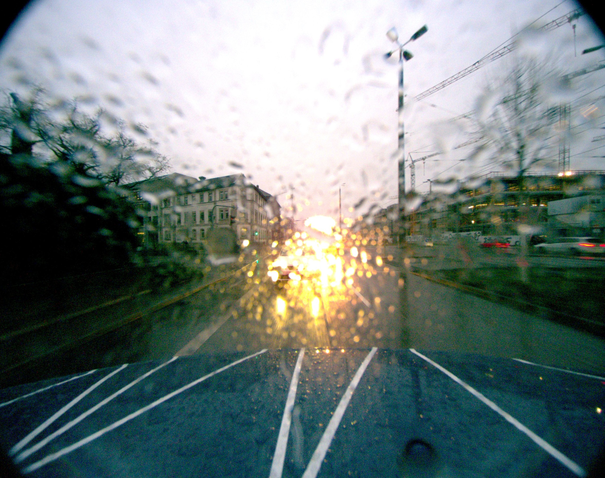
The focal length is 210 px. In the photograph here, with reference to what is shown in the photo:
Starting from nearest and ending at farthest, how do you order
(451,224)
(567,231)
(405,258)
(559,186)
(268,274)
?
(268,274) → (405,258) → (567,231) → (559,186) → (451,224)

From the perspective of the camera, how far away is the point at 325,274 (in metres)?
10.1

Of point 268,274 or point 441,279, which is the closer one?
point 441,279

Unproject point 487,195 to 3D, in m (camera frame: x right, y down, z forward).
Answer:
(45.33, -11.38, 52.48)

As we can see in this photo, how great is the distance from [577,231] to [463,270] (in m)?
49.5

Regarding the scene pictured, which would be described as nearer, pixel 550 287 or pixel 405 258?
pixel 550 287

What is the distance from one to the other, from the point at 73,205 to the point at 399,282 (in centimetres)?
992

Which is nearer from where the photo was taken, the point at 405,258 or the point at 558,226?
the point at 405,258

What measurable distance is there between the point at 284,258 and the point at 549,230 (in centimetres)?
5966

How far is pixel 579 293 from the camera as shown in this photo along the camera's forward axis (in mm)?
5796

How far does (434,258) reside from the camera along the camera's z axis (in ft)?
47.6

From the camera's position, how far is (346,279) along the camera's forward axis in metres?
8.92

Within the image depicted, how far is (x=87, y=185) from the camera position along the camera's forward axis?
6073 mm

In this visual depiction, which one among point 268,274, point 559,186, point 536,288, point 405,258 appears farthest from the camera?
point 559,186

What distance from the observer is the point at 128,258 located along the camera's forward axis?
686 centimetres

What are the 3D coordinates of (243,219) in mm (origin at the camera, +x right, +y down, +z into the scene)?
(-11656, -4240, 41225)

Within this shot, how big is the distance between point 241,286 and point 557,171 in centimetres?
7701

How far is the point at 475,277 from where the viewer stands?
27.6ft

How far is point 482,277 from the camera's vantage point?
8305 mm

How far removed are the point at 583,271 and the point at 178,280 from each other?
635 inches

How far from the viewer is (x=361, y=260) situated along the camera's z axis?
15.5 metres

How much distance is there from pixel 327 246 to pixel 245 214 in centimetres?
3204

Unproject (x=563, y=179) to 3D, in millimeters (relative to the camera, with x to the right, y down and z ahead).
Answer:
(62067, -14653, 50752)
